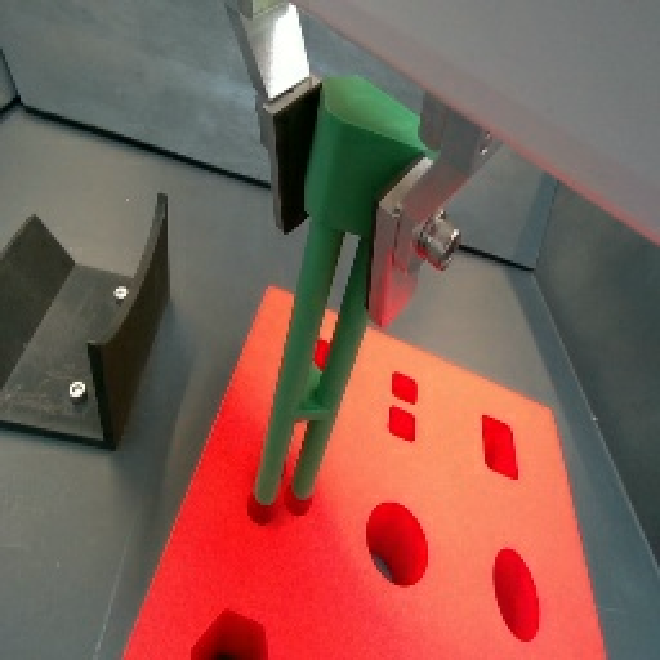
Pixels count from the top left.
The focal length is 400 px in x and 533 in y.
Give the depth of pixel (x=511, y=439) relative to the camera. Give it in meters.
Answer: 0.282 m
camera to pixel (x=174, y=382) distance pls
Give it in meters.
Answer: 0.299 m
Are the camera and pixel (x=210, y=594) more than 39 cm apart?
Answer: no
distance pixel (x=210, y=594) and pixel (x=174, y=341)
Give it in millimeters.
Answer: 174 mm
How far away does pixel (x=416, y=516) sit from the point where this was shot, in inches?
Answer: 9.0 in
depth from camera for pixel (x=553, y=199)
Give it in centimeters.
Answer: 51.6 cm
